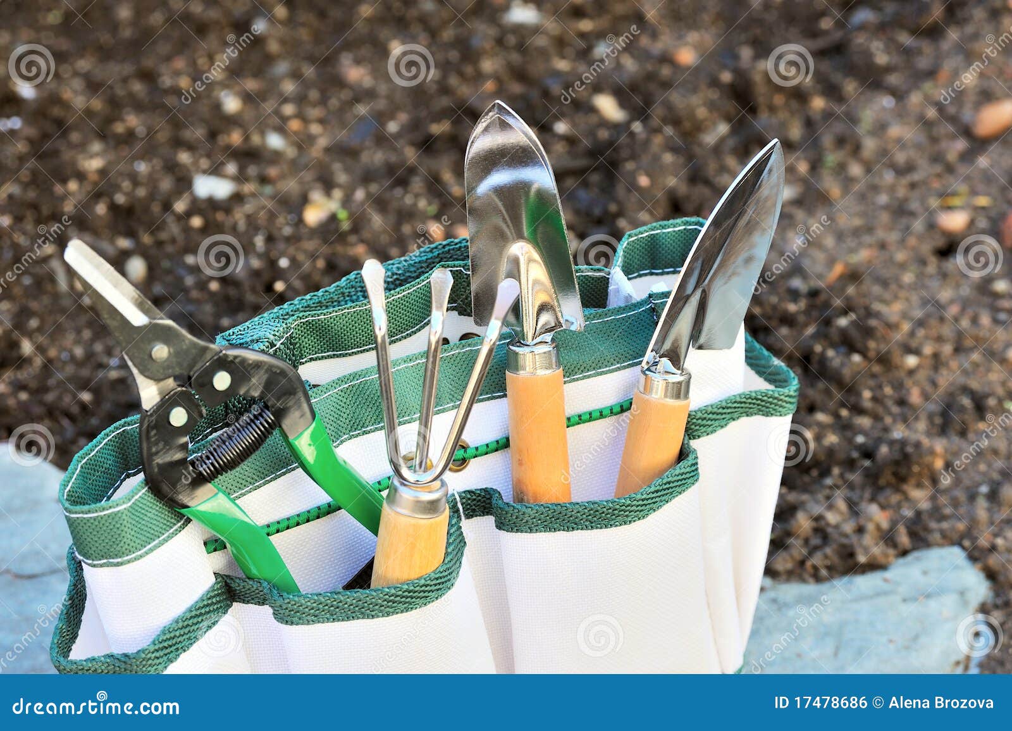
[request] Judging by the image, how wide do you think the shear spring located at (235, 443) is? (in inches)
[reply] 0.6 in wide.
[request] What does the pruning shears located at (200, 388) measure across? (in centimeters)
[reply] Somewhere near 7.7 cm.
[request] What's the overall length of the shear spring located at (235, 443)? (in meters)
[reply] 0.041 m or so.
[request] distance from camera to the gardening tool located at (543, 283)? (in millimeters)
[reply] Estimated at 722 mm.
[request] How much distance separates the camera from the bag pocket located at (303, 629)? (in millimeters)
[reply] About 684 mm.
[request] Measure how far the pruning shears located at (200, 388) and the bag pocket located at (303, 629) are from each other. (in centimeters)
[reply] About 11.7 cm apart.
